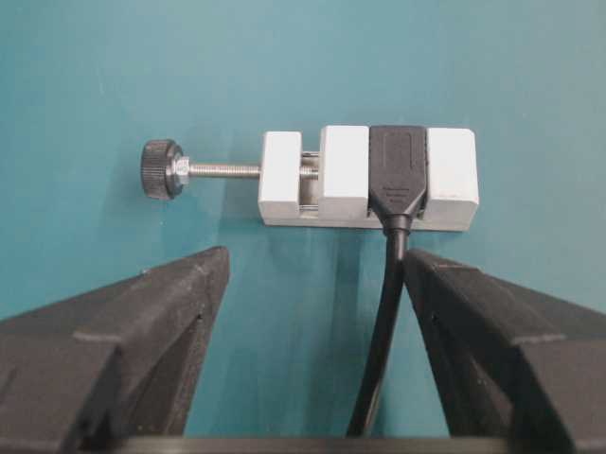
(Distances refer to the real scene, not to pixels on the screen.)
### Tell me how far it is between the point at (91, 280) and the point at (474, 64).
Approximately 14.5 cm.

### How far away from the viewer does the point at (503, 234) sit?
Approximately 17.9 cm.

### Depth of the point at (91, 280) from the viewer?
Approximately 18.3 cm.

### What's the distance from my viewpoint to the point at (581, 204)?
Approximately 18.1 cm.

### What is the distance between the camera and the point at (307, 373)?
Approximately 16.5 cm.

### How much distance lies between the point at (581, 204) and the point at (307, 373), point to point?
Approximately 9.6 cm.

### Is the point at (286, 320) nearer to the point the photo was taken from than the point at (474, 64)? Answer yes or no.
Yes.

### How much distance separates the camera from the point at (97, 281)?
Approximately 18.2 cm.

